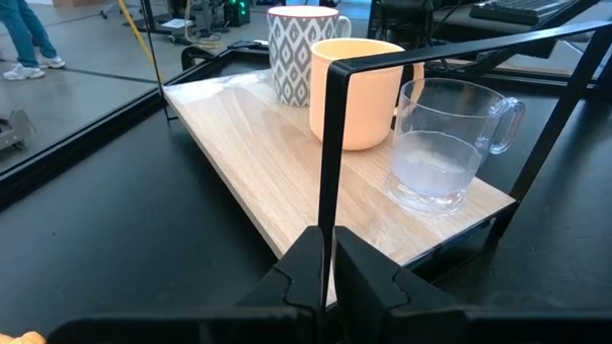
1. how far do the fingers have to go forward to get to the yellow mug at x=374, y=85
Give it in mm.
199 mm
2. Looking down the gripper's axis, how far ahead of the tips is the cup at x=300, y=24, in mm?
298 mm
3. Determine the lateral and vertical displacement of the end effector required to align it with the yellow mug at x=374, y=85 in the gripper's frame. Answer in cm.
Right by 5.5 cm / up by 4.0 cm
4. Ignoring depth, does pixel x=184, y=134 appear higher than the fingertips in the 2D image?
Yes
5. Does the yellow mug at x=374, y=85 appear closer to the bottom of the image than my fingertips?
No
